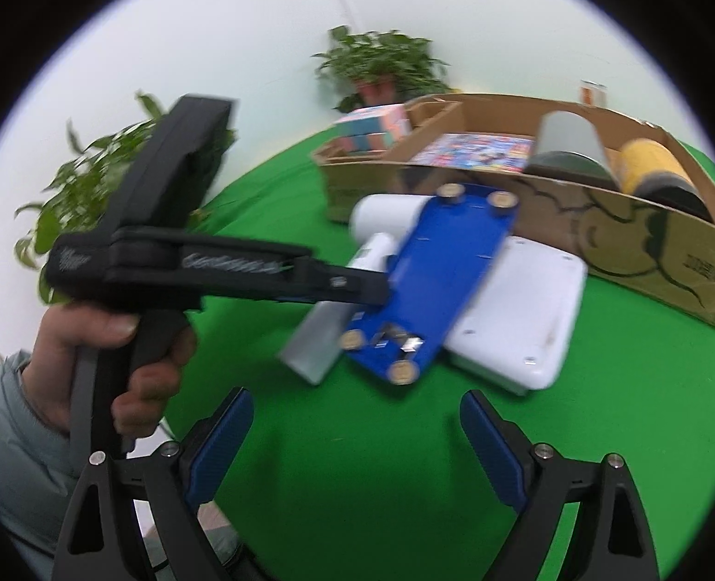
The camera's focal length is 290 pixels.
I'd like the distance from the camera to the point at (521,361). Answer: Approximately 12 cm
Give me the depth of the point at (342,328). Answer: Approximately 17 cm
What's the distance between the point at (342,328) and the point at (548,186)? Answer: Approximately 16 cm
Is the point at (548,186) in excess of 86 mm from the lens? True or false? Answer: True
